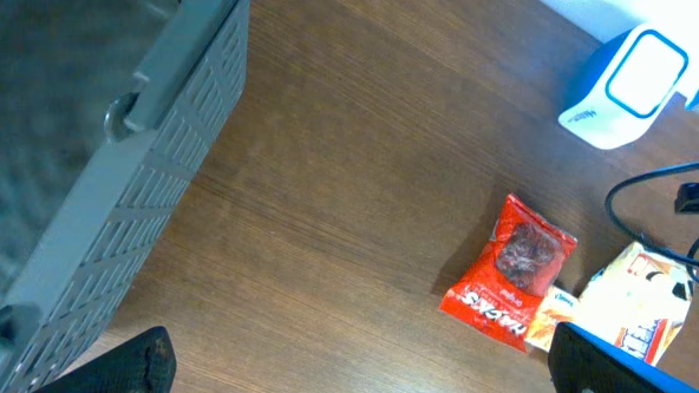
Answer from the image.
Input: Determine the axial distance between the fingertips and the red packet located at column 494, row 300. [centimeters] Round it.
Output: 29 centimeters.
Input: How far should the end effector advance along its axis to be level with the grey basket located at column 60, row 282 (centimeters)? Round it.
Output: 5 centimeters.
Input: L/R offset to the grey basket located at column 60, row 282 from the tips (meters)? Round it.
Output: Left by 0.12 meters.
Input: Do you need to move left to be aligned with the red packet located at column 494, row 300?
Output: No.
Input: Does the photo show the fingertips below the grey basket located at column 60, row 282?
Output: Yes.
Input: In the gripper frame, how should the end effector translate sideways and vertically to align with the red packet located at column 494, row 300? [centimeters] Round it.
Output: Right by 15 centimeters and down by 22 centimeters.
